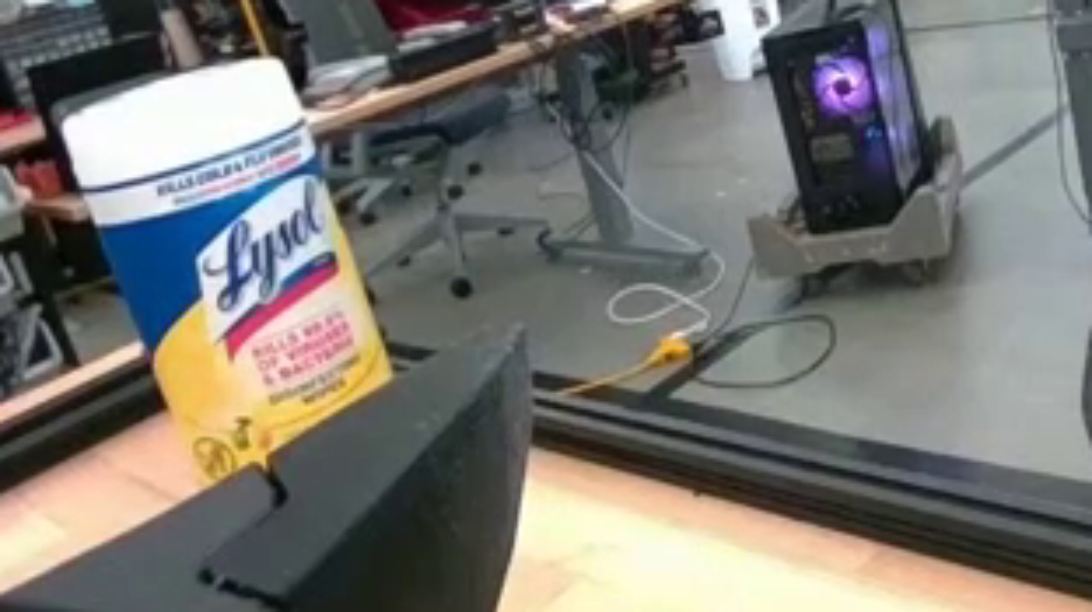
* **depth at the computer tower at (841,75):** 2.51 metres
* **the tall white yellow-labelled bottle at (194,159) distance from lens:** 0.50 metres
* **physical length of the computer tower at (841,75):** 0.49 metres
